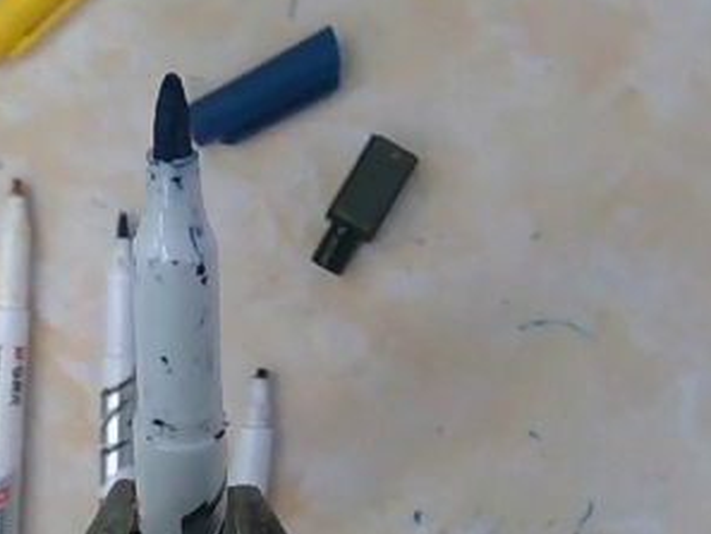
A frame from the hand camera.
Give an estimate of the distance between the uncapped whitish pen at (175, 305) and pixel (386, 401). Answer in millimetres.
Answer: 152
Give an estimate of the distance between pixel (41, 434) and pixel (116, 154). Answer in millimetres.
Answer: 75
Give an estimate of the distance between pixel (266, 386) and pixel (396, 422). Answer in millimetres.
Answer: 34
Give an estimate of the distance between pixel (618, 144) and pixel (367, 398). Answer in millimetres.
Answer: 88
